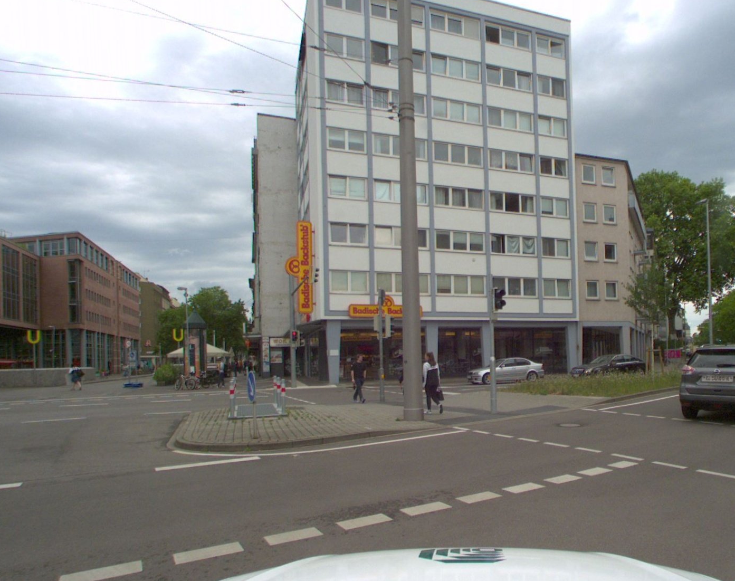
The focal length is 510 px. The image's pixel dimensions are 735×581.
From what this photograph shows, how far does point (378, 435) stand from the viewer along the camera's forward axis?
10336 millimetres

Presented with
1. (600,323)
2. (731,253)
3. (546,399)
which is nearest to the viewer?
(546,399)

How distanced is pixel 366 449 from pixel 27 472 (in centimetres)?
489

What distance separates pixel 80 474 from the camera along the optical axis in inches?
306

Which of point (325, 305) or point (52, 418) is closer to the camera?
point (52, 418)

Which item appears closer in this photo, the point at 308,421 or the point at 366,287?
the point at 308,421

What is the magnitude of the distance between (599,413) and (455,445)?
221 inches

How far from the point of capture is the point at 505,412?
1293cm

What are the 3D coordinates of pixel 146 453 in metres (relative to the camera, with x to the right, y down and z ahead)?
(-3.81, 2.88, 9.58)

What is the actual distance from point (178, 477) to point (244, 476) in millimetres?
932

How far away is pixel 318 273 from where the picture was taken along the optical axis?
31120mm

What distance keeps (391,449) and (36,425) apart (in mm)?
11281

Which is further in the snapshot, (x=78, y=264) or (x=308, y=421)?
(x=78, y=264)

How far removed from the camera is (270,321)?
4423cm

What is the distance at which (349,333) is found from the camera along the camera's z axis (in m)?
38.0

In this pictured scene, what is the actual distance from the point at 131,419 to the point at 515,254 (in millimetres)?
25217

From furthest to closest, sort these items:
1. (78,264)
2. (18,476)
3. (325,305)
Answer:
(78,264)
(325,305)
(18,476)

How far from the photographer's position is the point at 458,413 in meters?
13.2

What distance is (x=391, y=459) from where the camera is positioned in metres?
7.59

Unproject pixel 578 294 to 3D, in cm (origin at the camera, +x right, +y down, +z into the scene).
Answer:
(1507, 19, 3454)

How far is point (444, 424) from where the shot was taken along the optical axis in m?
11.3

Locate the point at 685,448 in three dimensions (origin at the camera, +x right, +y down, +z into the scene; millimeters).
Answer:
(5091, 2457, 7238)

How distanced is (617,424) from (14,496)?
10163 mm
